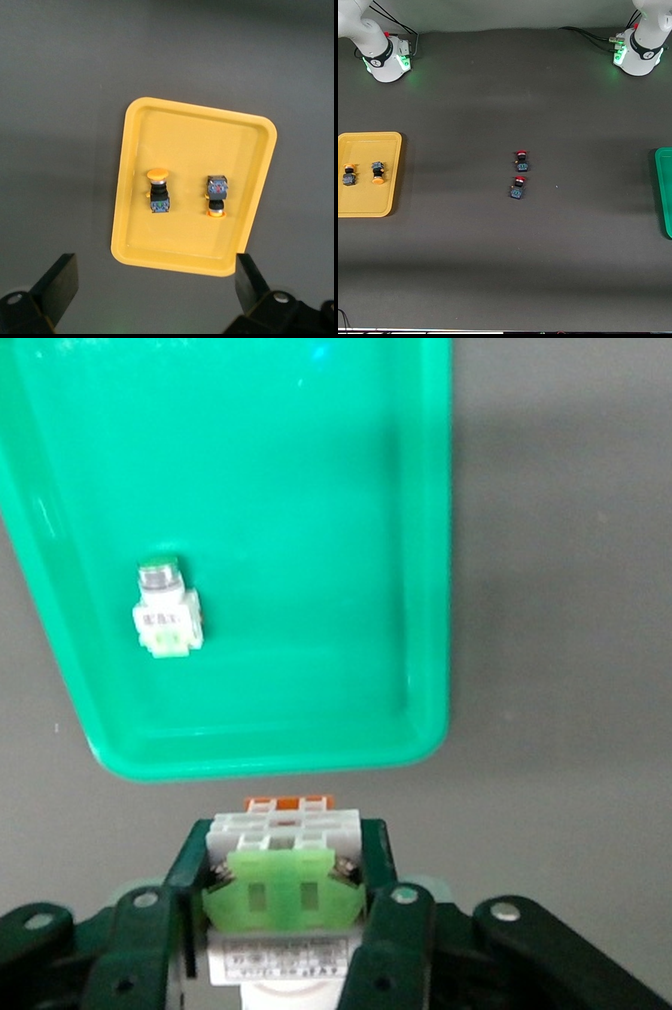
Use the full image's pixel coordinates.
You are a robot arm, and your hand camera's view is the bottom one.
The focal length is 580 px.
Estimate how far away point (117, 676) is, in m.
0.42
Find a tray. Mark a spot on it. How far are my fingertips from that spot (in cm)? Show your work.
Where the fingertips would meet: at (291, 876), depth ~ 16.4 cm
Tray: at (294, 472), depth ~ 35.4 cm
Ahead = object depth - fingertip depth = 35.4 - 16.4 = 19.0 cm
Right of the fingertips ~ -1.0 cm
Down from the fingertips ~ -17.6 cm
Distance = sqrt(ahead**2 + right**2 + down**2) = sqrt(19.0**2 + (-1.0)**2 + (-17.6)**2) = 25.9 cm
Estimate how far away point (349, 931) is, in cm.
13.0
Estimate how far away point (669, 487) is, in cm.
35.8
